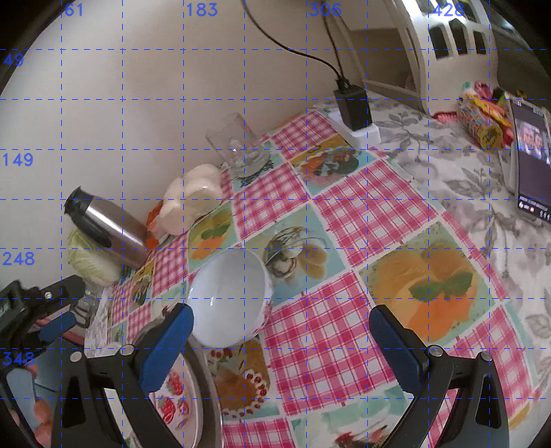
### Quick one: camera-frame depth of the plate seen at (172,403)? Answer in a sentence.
In camera coordinates, the plate seen at (172,403) has a depth of 19.6 centimeters.

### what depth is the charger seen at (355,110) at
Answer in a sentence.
The camera sees the charger seen at (355,110) at a depth of 25.1 centimeters.

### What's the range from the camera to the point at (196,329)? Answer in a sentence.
The camera sees the point at (196,329) at a depth of 21.0 centimeters.

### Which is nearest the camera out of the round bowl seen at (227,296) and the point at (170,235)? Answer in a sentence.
The round bowl seen at (227,296) and the point at (170,235) differ in depth, and the closer of them is the round bowl seen at (227,296).

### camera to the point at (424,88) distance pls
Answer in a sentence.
By my estimate, the point at (424,88) is 22.5 centimeters from the camera.

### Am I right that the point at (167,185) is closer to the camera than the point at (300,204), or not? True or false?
False

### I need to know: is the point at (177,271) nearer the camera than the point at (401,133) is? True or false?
False

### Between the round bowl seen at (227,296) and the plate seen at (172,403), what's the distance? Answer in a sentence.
The round bowl seen at (227,296) and the plate seen at (172,403) sit about 17.9 centimeters from each other.

